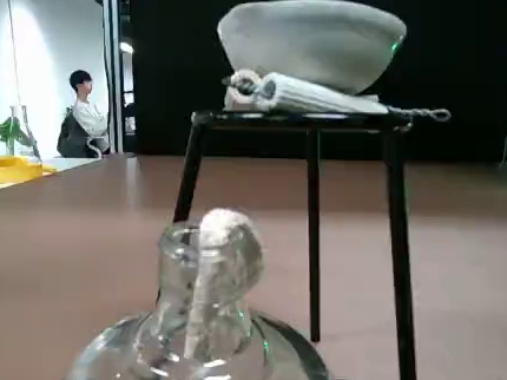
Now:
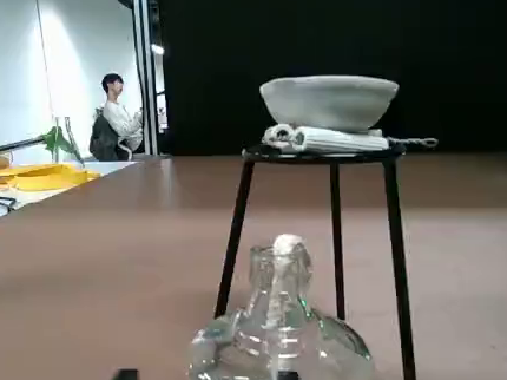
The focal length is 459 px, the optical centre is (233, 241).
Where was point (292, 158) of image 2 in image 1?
[259, 120]
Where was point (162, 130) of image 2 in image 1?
[131, 131]
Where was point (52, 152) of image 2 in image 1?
[7, 145]
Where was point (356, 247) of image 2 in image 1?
[332, 255]
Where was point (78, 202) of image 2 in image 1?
[25, 197]
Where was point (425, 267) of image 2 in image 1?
hidden
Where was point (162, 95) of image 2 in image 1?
[130, 93]
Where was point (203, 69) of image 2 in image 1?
[174, 65]
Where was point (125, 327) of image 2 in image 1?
[44, 346]
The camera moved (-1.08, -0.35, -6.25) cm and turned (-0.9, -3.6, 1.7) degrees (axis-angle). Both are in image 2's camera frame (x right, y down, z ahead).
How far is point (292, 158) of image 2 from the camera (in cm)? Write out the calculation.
In image 1: (259, 120)
Lens distortion: small
With the camera's turn undone = (259, 120) rotated by (0.9, 3.6, -1.7) degrees = (284, 110)
Disparity in y = 110 - 158 = -48 px
Pixels from centre = 110 - 241 = -131 px
Depth = (focal length * move down - pixels from centre * move ahead) / disparity = (459 * (-0.35) - (-131) * (-6.25)) / (-48) = (-160.65 - 818.75) / (-48) = -979.4 / (-48) = 20.4 cm
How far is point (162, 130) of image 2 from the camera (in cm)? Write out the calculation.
In image 1: (131, 131)
Lens distortion: small
With the camera's turn undone = (131, 131) rotated by (0.9, 3.6, -1.7) degrees = (157, 127)
Disparity in x = 157 - 162 = -5 px, too small to triangulate
Depth by eye ~ 141.3 cm
